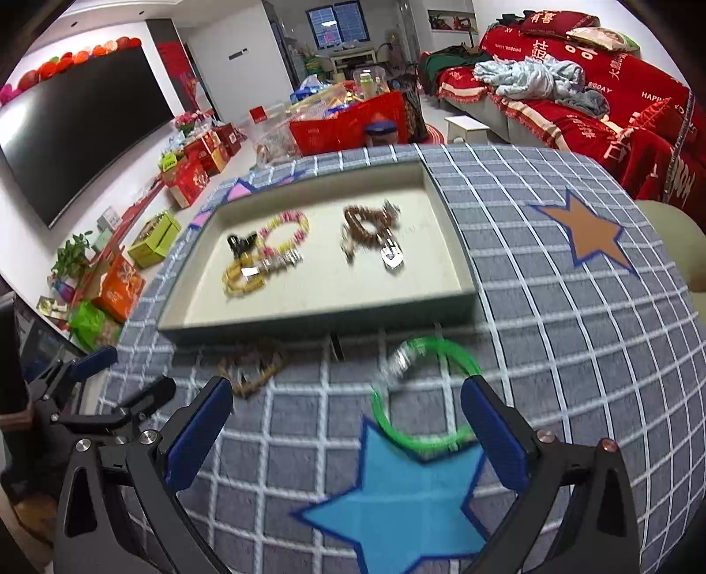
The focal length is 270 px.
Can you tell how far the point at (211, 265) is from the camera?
I'd say 31.0 cm.
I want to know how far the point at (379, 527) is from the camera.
I'd say 12.2 cm.
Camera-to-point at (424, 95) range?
It's about 243.9 cm away.
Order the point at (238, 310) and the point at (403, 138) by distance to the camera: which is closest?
The nearer one is the point at (238, 310).
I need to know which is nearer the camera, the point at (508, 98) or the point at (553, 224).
Looks like the point at (553, 224).
